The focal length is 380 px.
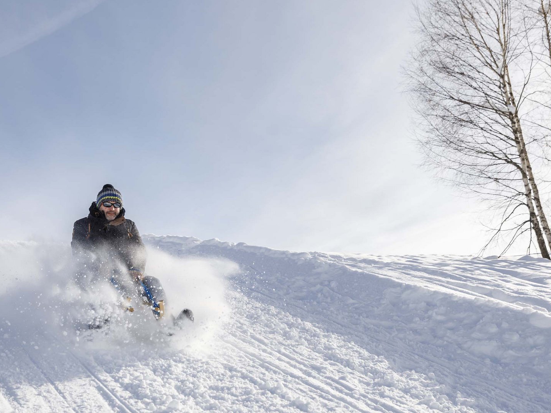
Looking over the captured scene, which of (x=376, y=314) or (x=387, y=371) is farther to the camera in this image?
(x=376, y=314)

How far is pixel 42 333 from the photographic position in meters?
3.71

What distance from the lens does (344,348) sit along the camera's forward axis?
12.8 feet

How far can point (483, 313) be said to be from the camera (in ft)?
14.6

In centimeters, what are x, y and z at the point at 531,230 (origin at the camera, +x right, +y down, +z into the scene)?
(614, 57, 961)

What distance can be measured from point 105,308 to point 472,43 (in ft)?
34.4

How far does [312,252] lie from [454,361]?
4.21 metres

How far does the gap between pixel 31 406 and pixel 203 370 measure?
1.25 m

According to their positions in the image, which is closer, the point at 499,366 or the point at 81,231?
the point at 499,366

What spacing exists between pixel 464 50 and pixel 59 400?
11095 mm

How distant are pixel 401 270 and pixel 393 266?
1.17 ft

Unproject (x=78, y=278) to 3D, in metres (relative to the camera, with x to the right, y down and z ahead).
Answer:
(-2.28, 0.83, 4.31)

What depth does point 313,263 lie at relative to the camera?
689 cm

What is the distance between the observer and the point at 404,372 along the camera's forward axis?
350cm

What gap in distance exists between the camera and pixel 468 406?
3.02 m

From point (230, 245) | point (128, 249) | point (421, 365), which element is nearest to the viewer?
point (421, 365)

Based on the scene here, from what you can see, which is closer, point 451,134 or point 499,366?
point 499,366

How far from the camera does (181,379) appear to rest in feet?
9.81

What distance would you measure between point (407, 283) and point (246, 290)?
7.68 feet

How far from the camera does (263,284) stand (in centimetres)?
620

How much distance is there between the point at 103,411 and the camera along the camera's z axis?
2513mm

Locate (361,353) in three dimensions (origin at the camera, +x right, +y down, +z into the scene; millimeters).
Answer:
(836, 1447, 3819)

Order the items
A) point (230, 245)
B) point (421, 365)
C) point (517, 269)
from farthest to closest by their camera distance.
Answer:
point (230, 245), point (517, 269), point (421, 365)
